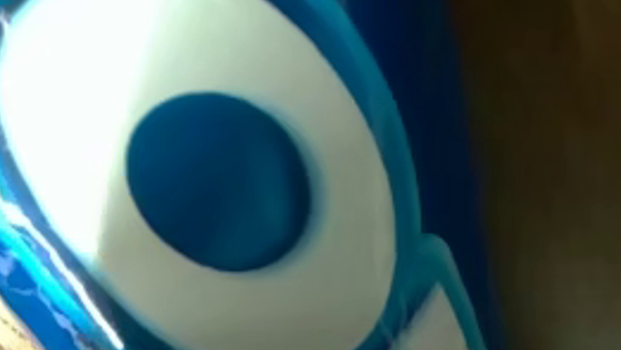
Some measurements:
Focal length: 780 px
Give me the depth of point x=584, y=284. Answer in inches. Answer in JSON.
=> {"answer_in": 3.8}
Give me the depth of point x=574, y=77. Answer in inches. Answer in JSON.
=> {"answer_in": 3.3}
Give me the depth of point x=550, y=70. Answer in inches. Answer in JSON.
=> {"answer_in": 3.3}
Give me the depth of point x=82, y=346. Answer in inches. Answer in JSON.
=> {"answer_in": 2.3}
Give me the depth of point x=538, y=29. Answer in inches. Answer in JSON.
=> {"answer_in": 3.2}
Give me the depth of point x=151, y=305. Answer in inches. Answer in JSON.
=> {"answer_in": 2.2}
